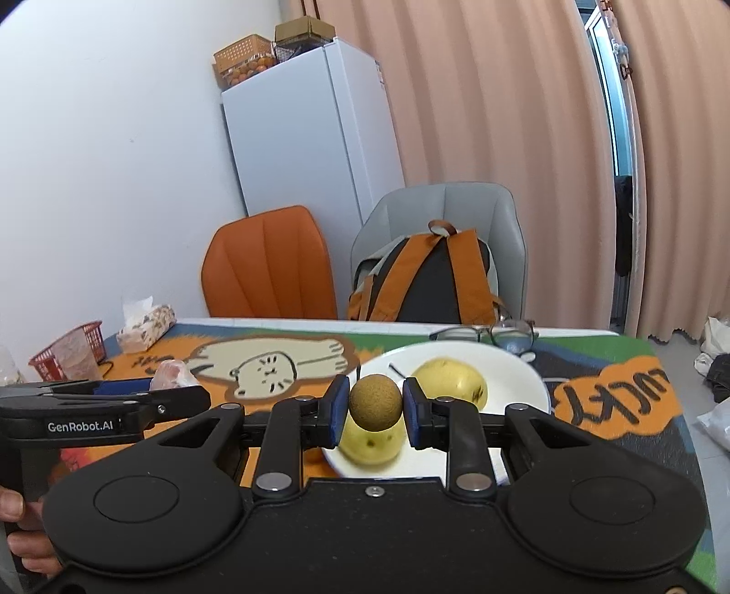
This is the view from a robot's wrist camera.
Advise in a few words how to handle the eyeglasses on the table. Lift gently by the frame, avoiding the lenses.
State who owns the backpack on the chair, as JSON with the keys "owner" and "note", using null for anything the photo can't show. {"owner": null, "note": "The photo doesn't show who owns the backpack."}
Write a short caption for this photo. Gripper holding a round brown item above a colourful table
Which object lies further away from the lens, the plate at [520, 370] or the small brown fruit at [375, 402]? The plate.
